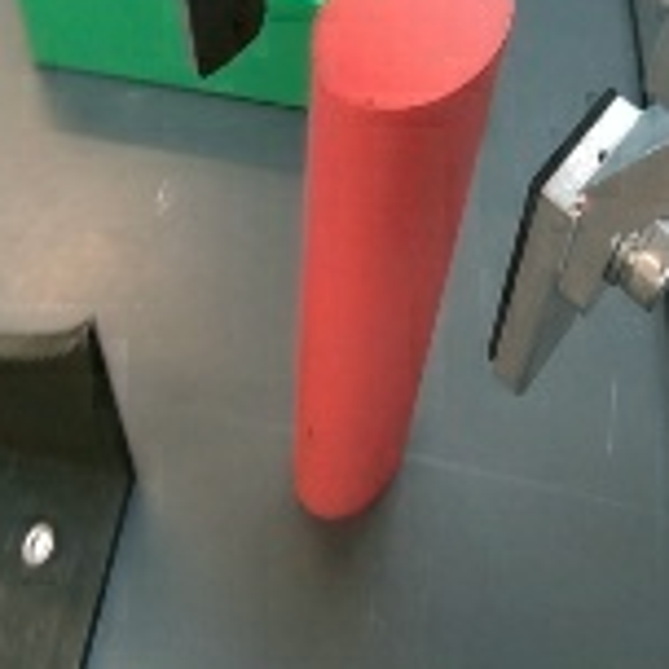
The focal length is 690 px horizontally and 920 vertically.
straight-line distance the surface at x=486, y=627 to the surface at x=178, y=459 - 0.12 m
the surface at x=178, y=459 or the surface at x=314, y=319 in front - the surface at x=314, y=319
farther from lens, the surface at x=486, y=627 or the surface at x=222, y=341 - the surface at x=222, y=341
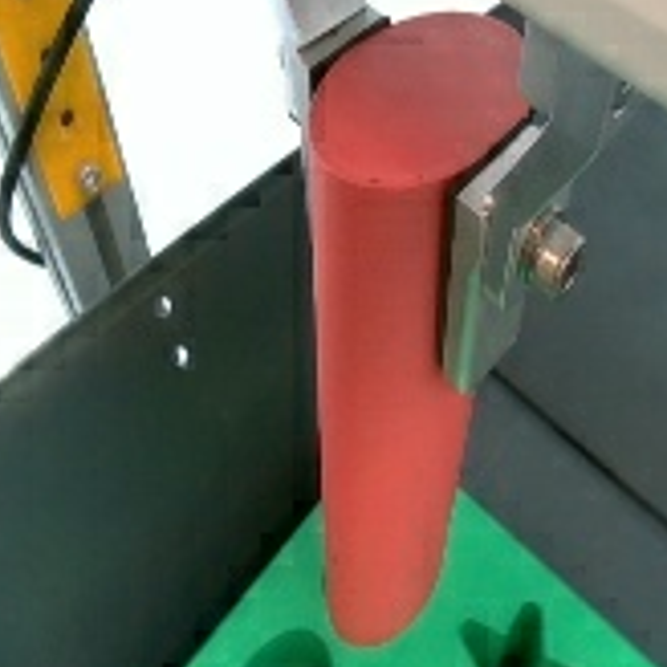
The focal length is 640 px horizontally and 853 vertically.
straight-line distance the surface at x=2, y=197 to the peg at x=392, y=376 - 0.20 m
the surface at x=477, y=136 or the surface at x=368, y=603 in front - the surface at x=477, y=136
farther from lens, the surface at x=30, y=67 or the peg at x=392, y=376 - the surface at x=30, y=67
